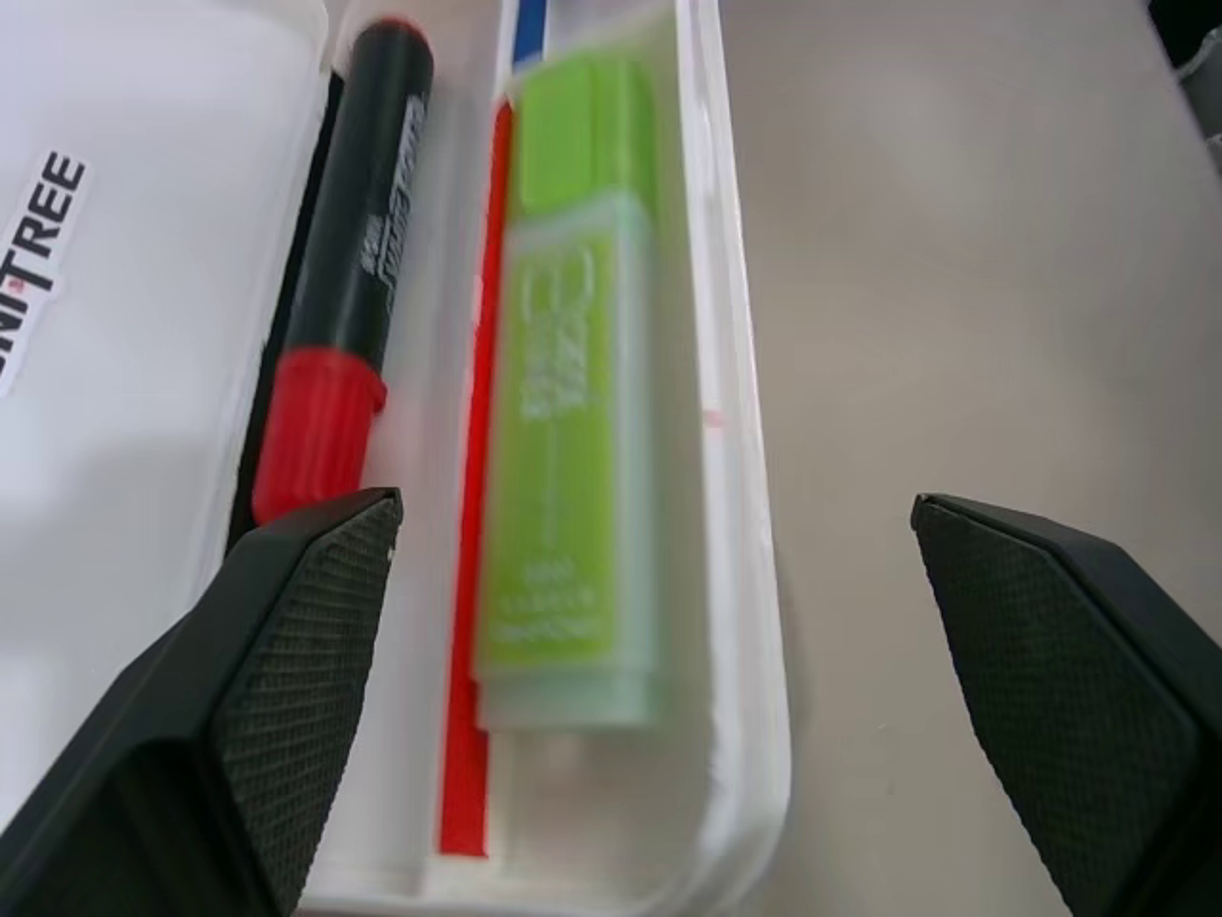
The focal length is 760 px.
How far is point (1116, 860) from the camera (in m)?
0.063
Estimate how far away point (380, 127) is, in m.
0.149
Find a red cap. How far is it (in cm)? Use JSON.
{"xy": [329, 392], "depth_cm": 12.2}
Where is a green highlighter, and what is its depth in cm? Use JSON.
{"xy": [566, 654], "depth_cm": 10.3}
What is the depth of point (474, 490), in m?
0.123
